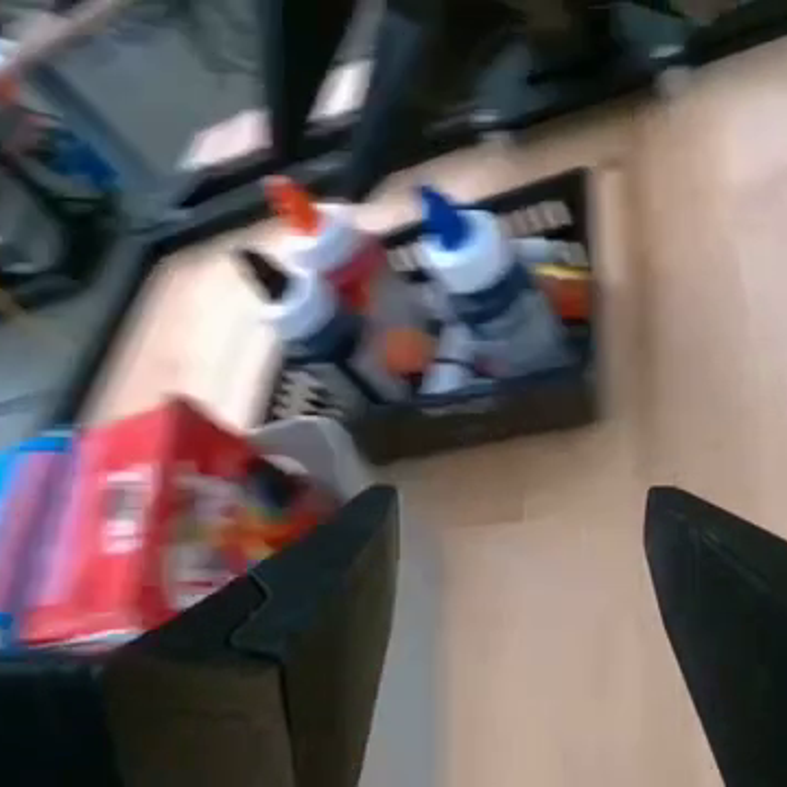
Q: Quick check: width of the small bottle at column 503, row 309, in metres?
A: The small bottle at column 503, row 309: about 0.027 m.
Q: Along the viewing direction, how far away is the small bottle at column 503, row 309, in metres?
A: Roughly 0.255 m.
